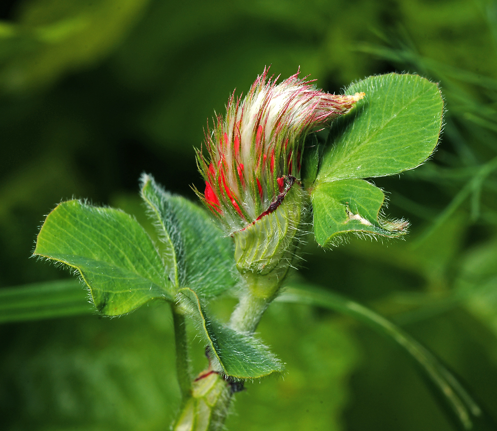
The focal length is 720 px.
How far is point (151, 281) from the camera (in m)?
0.077
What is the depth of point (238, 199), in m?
0.069
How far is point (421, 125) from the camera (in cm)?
7.0
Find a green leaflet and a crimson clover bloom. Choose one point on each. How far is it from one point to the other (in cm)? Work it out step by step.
Green leaflet: at (106, 255), depth ≈ 7.7 cm
Crimson clover bloom: at (264, 166), depth ≈ 6.7 cm
Difference in the image plane ≈ 1.9 cm
Depth difference = 7.7 − 6.7 = 1.0 cm
Total distance = √(difference in the image plane² + depth difference²) = √(1.9² + 1.0²) = 2.1 cm
